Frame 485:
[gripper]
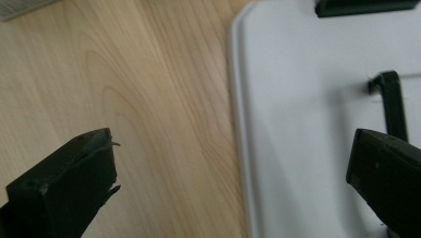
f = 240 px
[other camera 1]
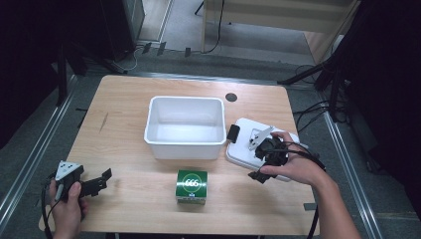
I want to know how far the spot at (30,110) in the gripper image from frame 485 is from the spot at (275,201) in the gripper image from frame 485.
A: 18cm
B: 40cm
A
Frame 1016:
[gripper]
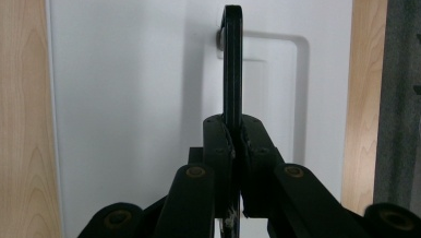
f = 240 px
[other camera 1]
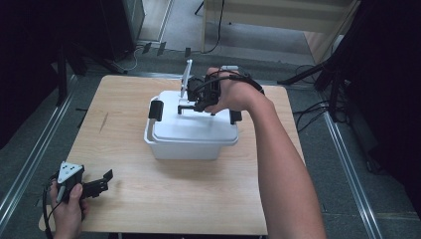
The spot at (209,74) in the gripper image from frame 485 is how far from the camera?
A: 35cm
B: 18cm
B
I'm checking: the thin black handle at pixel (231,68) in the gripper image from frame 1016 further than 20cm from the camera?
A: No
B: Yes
A
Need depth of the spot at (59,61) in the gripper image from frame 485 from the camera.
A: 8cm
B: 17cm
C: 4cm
B
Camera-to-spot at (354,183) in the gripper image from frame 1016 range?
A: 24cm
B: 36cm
B
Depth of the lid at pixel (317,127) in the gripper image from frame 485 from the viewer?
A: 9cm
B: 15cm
B
